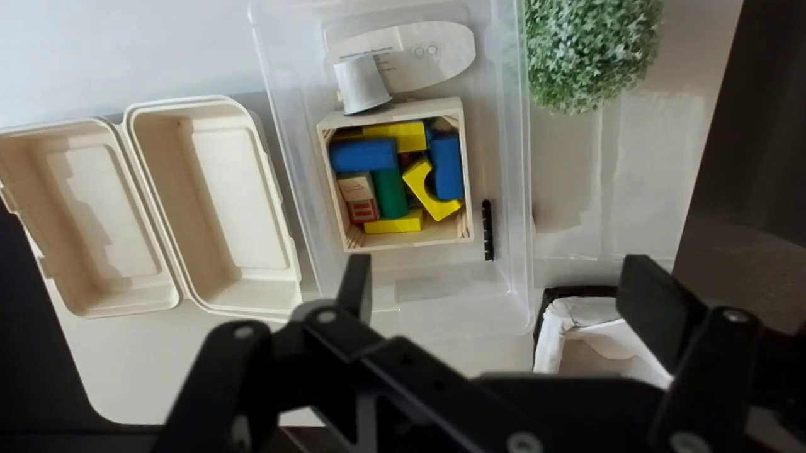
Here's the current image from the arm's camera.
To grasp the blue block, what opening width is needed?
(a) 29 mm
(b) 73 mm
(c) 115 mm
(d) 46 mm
a

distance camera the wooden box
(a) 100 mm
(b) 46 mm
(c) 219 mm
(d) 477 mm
d

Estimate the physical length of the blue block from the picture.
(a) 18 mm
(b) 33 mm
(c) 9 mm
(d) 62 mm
d

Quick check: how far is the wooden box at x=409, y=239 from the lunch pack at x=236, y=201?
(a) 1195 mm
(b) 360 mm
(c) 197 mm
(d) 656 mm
c

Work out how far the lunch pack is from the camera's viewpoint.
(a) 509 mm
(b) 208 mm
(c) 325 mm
a

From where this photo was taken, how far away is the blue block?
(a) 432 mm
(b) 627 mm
a

